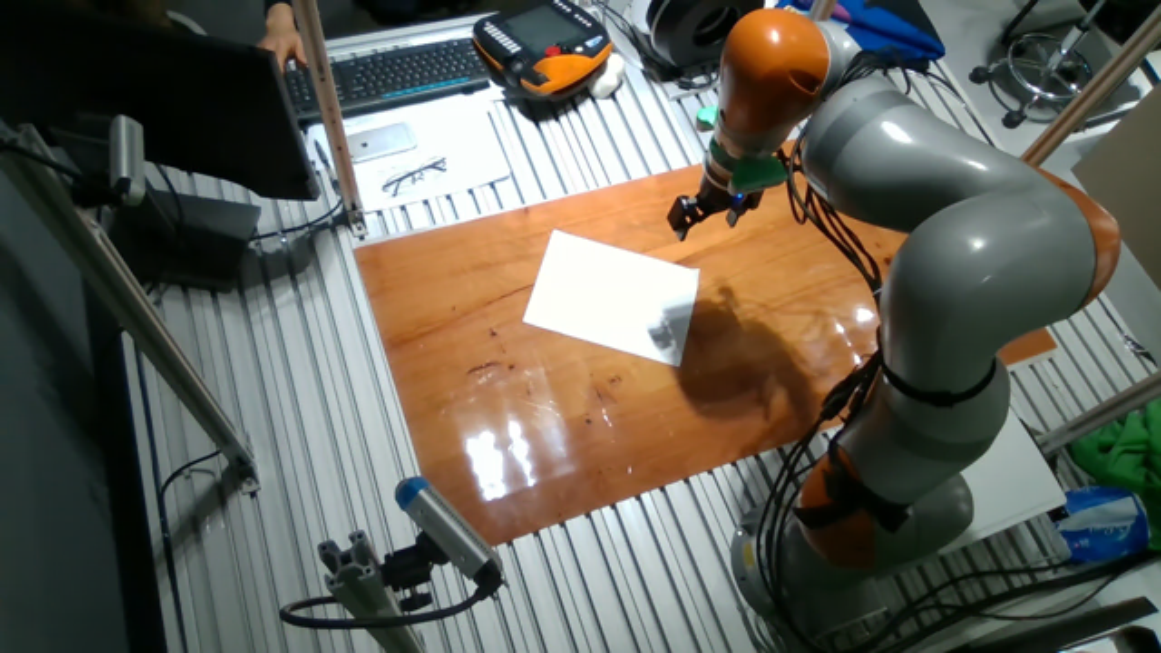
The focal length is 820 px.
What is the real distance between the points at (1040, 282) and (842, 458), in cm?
31.8
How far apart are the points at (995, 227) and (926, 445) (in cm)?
25.3
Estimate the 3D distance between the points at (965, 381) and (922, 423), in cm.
8.2
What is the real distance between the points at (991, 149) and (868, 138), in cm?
11.6
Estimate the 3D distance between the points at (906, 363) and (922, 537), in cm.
28.3
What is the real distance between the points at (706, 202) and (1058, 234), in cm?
59.0
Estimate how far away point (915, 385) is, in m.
0.806
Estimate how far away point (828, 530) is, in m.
0.954
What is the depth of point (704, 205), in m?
1.249
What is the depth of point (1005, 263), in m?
0.694
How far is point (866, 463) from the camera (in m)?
0.911
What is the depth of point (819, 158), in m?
0.880
